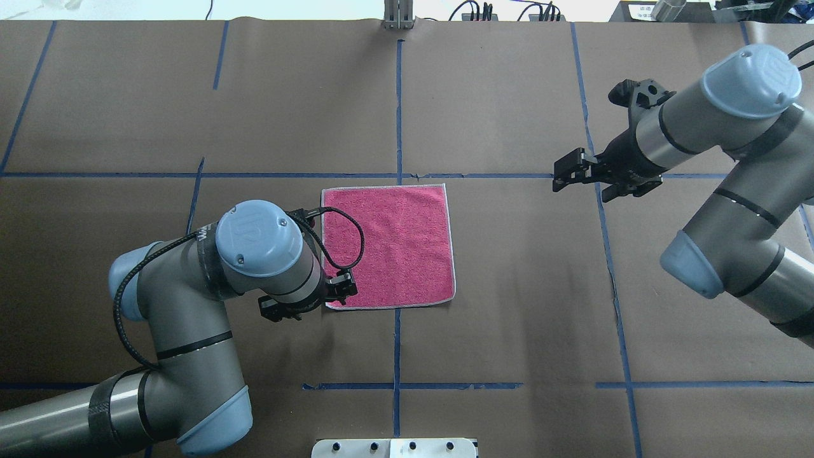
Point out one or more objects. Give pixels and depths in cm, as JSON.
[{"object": "grey metal post", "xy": [399, 14], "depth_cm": 99.2}]
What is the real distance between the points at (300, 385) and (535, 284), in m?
0.45
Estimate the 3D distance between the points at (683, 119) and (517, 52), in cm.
53.6
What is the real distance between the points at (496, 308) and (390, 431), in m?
0.28
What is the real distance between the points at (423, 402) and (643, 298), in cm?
44.4
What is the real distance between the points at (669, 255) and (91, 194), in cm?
112.0
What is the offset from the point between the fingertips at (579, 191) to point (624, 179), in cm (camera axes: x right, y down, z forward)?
1.3, -0.5, -12.7
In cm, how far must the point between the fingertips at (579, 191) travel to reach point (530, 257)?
16.5
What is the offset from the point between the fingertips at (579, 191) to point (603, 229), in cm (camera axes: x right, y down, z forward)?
9.3, 6.3, 12.3
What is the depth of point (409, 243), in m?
0.84
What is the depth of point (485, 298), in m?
0.81
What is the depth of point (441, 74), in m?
0.98
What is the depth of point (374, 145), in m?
0.93
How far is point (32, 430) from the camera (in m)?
0.42
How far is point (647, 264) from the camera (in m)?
0.83
